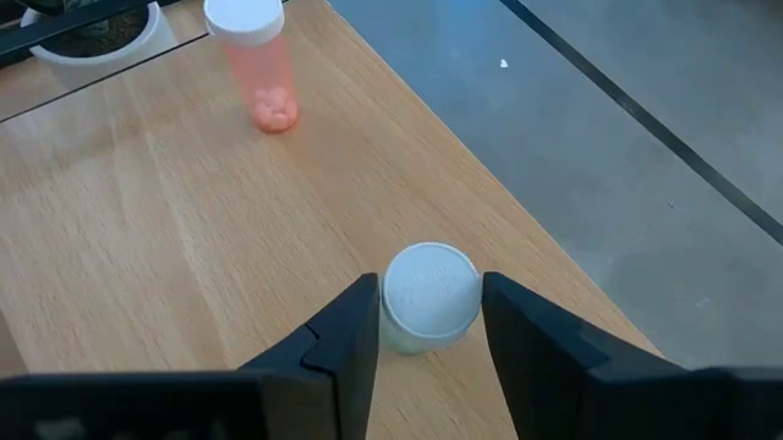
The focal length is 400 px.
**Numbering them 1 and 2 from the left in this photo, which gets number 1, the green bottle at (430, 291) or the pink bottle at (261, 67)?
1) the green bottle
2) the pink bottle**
2

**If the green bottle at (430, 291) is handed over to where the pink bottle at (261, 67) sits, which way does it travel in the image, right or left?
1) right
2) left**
2

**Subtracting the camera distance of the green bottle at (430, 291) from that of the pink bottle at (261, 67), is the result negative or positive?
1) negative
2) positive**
2

